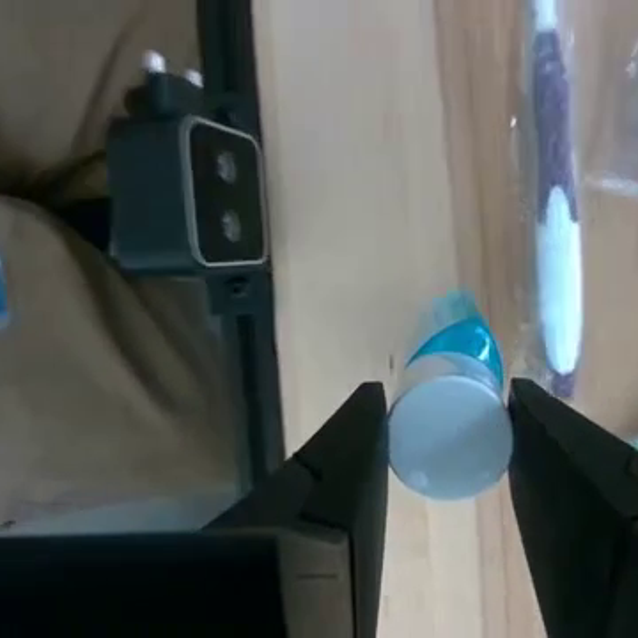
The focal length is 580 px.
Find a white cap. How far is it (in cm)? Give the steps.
Pixel: (449, 419)
Edges: (450, 376), (450, 498)
Size in pixels = 498 − 376 = 122 px
True size ≈ 2.2 cm
Depth = focal length × true size ÷ size in pixels = 580 × 2.2 ÷ 122 = 10.5 cm
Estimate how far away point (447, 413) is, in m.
0.10
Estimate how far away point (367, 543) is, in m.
0.07
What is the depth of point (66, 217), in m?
0.48
